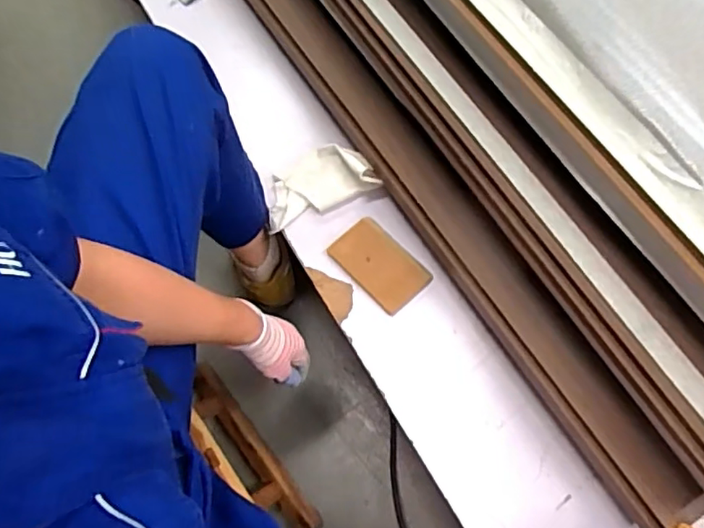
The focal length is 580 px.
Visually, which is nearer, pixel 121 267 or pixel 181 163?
pixel 121 267

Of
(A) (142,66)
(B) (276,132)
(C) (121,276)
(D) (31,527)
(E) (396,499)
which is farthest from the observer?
(B) (276,132)

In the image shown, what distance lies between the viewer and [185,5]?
1.043 m

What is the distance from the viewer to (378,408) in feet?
2.890

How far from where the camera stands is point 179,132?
2.060 feet

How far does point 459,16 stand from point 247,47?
44.0 centimetres

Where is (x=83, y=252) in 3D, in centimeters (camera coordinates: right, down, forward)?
(-20.6, -0.9, 45.6)

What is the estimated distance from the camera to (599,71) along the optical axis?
21.63 inches

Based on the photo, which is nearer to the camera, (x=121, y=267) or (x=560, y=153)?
(x=121, y=267)

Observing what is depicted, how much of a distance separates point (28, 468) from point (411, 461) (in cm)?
62.7

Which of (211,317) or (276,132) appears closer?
(211,317)

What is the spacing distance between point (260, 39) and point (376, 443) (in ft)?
2.185

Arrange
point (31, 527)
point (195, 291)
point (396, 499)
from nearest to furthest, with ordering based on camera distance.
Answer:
point (31, 527), point (195, 291), point (396, 499)

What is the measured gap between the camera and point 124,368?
0.330m

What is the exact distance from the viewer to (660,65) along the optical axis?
53.9cm

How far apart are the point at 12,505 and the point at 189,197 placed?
421mm

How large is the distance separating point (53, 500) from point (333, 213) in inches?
22.85

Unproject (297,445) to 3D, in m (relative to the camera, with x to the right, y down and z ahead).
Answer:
(-0.080, 0.267, 0.855)

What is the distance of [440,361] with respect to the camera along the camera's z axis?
71.5 centimetres

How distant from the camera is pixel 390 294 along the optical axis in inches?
29.59

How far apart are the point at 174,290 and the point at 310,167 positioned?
1.214 feet

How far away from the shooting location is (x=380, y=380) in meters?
0.717

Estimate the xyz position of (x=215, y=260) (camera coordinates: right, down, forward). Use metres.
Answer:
(-0.230, -0.007, 0.988)
